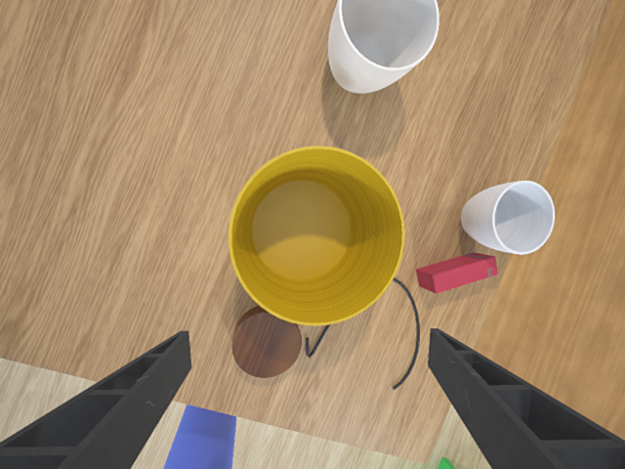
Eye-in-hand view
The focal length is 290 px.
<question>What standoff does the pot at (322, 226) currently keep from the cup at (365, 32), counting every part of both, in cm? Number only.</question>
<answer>7</answer>
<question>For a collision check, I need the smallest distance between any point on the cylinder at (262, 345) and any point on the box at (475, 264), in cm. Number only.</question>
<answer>13</answer>
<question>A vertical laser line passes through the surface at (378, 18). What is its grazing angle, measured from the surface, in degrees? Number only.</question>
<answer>14</answer>
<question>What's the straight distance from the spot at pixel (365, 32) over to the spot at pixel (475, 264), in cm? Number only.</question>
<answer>24</answer>
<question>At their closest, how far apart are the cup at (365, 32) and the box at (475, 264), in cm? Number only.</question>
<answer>17</answer>
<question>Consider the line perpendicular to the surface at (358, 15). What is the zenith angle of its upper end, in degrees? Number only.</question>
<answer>75</answer>
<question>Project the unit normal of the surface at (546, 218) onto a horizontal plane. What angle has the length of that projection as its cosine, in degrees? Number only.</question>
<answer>1</answer>
